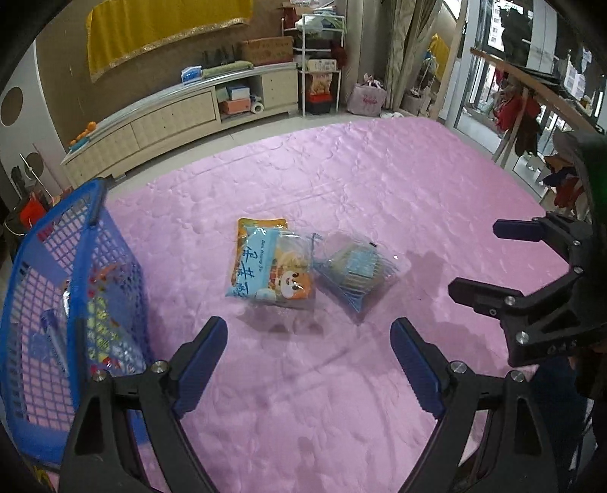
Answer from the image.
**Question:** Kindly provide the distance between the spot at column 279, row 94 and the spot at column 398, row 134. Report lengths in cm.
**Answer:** 128.1

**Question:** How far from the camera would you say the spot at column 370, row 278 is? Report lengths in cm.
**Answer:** 22.2

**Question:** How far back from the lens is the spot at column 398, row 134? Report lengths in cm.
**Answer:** 45.3

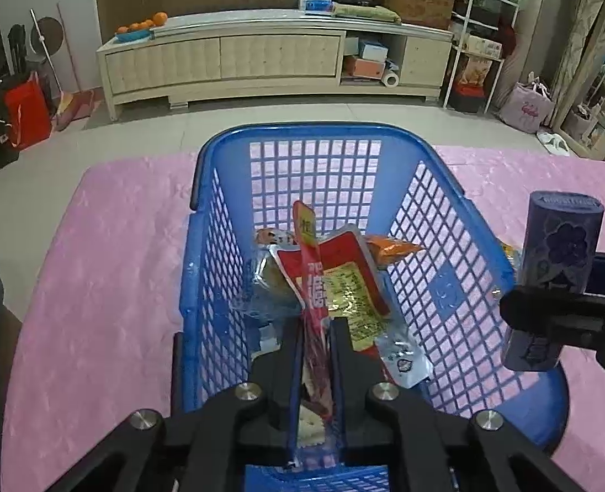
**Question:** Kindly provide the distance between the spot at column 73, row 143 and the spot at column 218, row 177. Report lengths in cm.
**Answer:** 151.1

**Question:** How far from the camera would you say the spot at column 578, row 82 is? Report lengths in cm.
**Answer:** 140.0

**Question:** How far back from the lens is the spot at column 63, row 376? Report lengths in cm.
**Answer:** 22.7

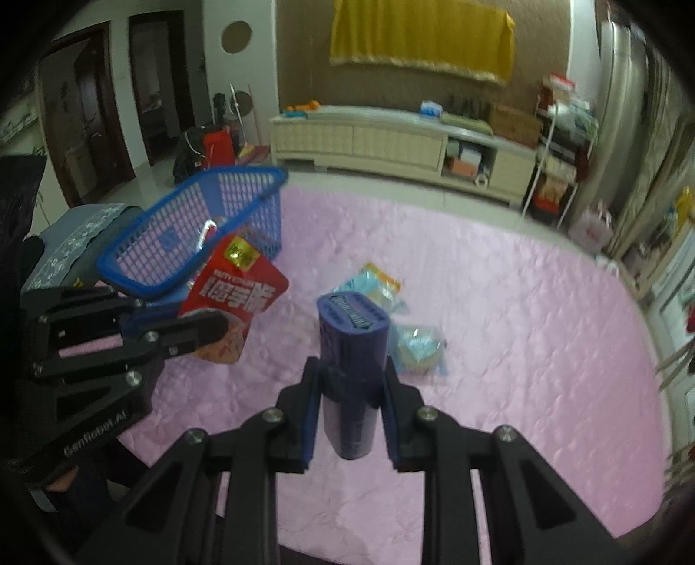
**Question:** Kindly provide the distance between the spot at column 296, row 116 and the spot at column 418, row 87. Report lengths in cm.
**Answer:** 84.7

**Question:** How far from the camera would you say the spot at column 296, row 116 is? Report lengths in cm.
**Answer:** 142.6

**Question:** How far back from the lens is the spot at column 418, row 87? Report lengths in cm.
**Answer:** 133.7

